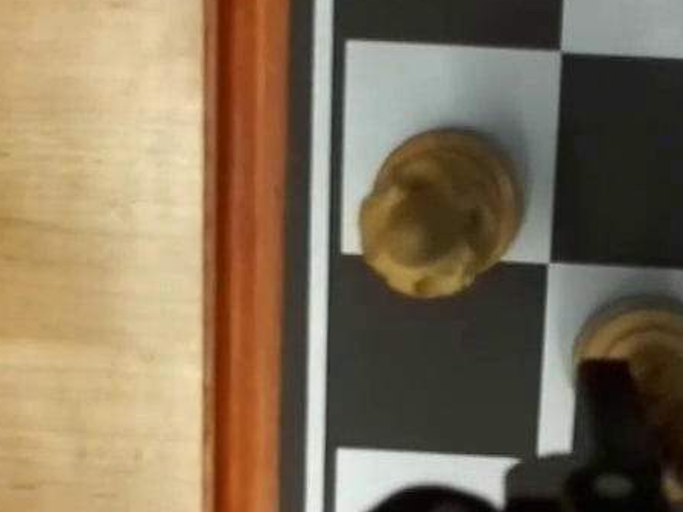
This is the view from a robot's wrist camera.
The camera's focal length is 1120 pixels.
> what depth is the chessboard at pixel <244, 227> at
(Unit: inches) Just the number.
8.9
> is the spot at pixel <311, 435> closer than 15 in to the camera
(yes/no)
yes
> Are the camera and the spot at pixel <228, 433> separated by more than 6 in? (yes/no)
yes
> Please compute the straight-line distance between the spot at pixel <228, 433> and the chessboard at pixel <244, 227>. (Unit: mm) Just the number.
45
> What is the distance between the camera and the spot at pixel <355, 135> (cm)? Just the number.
21.6
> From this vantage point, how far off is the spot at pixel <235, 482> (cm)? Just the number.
23.8
